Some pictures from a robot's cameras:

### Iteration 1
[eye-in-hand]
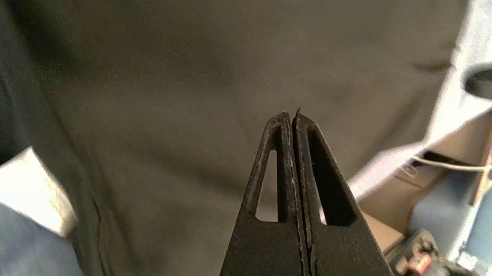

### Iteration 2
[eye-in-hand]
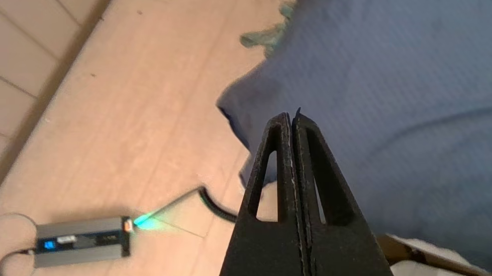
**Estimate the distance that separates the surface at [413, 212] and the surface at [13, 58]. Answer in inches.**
39.1 in

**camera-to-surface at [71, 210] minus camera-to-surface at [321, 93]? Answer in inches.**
23.1 in

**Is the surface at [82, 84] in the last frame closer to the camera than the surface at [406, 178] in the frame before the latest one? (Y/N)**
Y

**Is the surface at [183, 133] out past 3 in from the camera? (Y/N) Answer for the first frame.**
Y

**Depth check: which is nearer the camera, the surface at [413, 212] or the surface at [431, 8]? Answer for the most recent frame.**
the surface at [431, 8]

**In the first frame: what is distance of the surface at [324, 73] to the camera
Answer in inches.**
9.3 in

